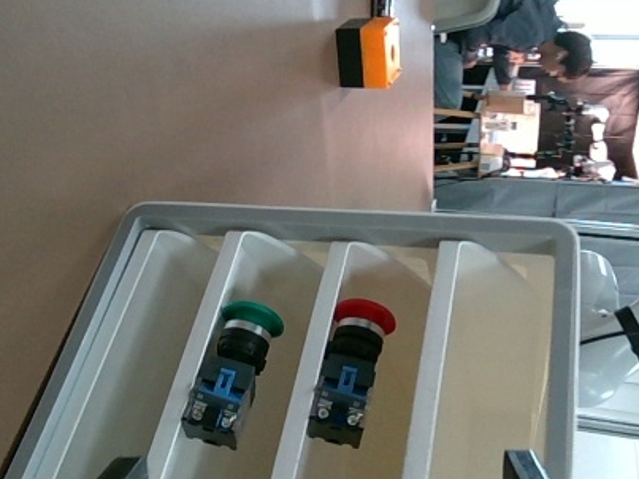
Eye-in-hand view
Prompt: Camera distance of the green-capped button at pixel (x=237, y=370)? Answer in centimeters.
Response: About 34.2 centimeters.

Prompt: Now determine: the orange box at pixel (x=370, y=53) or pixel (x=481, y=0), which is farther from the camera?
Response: I think pixel (x=481, y=0).

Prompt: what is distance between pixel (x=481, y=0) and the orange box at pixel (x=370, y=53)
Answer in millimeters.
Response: About 1059 millimeters.

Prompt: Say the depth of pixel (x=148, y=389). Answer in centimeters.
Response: 38.2 centimeters, roughly.

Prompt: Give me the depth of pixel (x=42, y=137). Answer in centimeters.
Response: Somewhere near 34.9 centimeters.

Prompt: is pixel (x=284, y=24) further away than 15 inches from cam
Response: Yep.

